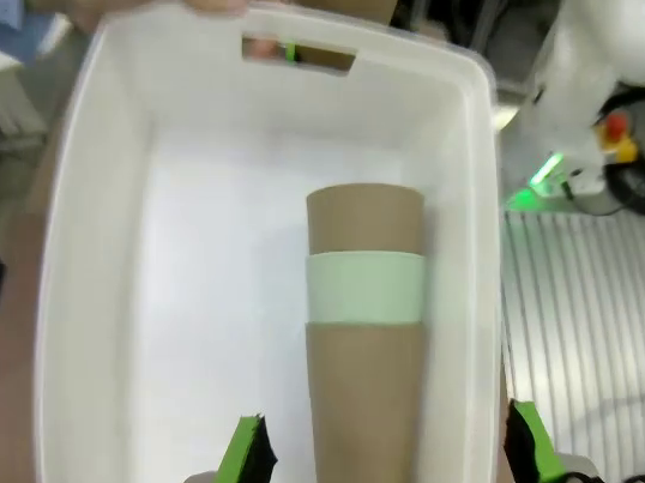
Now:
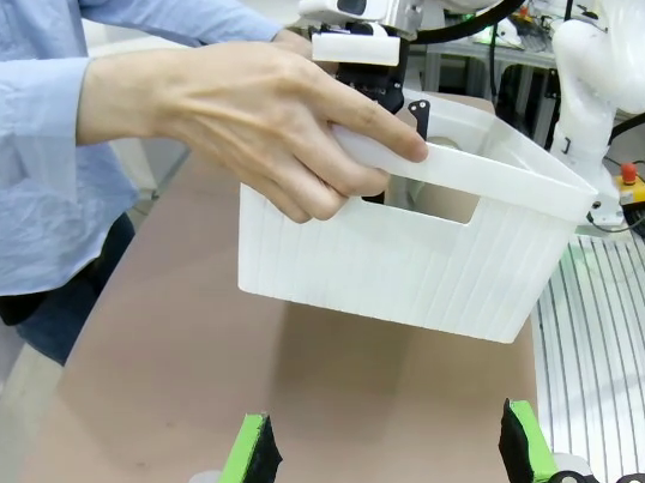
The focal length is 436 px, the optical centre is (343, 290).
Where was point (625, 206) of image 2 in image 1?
[606, 167]
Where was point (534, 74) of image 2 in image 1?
out of view
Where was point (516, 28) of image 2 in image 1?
out of view
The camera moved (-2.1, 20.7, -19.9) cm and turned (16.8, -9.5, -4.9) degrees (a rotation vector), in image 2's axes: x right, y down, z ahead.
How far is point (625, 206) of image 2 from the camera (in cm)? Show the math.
Same point in image 1: (606, 167)
Lens distortion: too large to triangulate
Depth by eye: about 87.2 cm
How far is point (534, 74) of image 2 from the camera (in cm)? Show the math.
Same point in image 1: out of view, so can't triangulate
Depth by eye: about 194.7 cm
